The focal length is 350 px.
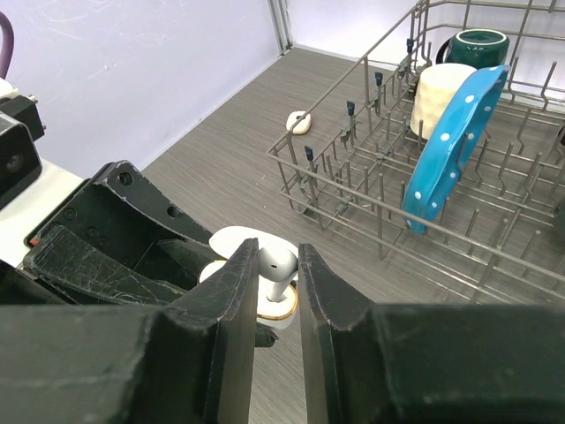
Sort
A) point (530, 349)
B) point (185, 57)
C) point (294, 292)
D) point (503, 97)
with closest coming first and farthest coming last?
point (530, 349) → point (294, 292) → point (503, 97) → point (185, 57)

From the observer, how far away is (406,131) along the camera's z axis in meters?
0.564

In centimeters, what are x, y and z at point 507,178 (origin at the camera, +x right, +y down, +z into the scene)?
(32.0, -4.7, 49.1)

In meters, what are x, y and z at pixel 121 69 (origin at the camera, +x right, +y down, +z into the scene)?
(-0.308, -0.269, 0.648)

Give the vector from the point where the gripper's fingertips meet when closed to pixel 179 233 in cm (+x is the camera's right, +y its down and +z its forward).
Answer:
(-5.6, -0.6, 4.5)

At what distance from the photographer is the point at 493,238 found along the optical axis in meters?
0.445

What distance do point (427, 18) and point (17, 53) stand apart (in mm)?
685

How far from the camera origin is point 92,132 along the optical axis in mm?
661

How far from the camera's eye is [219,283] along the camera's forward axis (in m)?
0.097

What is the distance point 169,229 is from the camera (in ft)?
0.636

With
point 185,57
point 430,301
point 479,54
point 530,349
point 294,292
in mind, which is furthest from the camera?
point 185,57

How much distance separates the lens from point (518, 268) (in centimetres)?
41.6

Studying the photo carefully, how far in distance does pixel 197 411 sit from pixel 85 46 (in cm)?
70.1

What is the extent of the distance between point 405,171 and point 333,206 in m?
0.119

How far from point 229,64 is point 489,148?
0.595 m

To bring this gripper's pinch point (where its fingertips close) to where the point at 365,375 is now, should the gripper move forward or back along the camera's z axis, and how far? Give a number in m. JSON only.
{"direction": "back", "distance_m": 0.110}

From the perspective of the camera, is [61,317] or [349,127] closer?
[61,317]

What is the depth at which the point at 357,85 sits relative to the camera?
708mm

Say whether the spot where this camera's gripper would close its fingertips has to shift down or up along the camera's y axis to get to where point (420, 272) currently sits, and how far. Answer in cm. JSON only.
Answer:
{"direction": "down", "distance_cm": 6.1}

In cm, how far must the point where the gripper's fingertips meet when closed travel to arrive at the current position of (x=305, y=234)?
37.1

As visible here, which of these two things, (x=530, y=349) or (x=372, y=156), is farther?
(x=372, y=156)

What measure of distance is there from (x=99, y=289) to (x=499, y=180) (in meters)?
0.524

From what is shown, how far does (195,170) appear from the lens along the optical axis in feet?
2.171

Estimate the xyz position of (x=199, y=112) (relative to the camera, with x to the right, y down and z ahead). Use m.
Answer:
(-0.201, -0.235, 0.818)

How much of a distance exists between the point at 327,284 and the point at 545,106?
611mm

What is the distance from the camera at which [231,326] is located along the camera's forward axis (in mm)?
71

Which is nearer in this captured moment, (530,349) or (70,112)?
(530,349)
